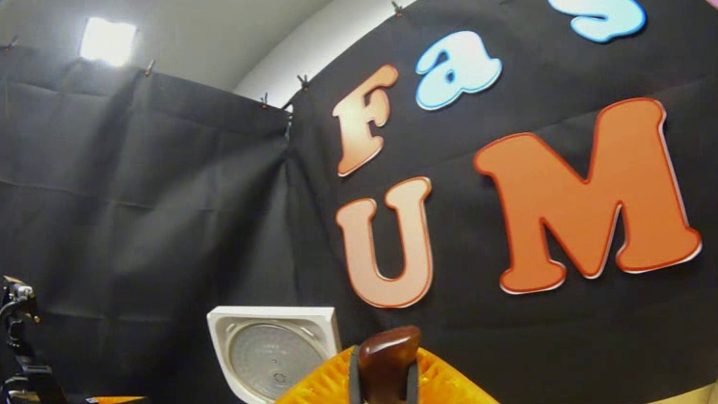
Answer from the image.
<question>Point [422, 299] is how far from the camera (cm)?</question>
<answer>62.9</answer>
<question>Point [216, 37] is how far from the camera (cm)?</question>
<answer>150.4</answer>
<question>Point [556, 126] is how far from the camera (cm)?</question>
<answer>44.2</answer>
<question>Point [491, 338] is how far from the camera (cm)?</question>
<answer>49.7</answer>
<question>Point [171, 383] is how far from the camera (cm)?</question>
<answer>64.0</answer>
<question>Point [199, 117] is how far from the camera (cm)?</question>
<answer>116.5</answer>
